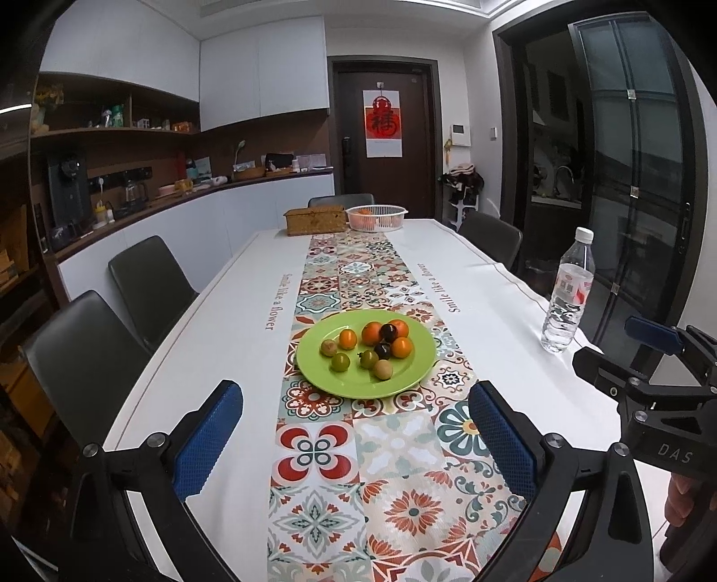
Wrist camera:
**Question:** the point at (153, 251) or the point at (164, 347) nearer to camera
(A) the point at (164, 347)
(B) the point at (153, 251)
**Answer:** A

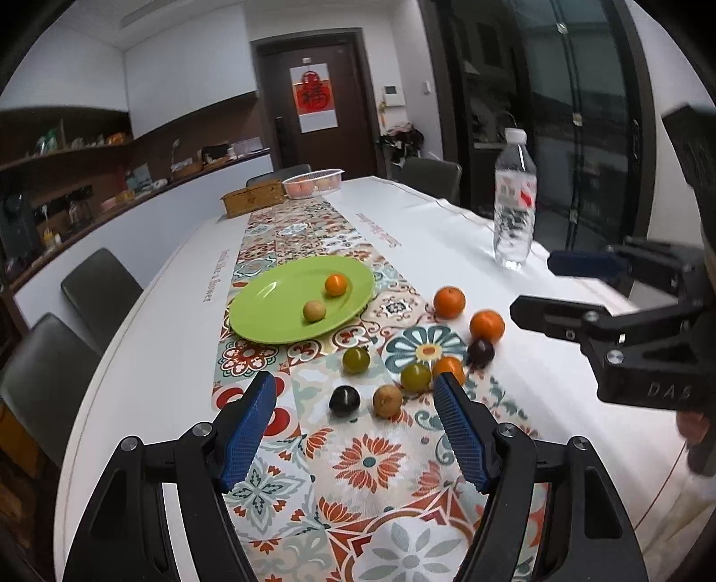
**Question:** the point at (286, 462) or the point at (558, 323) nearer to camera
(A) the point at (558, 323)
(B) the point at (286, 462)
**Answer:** A

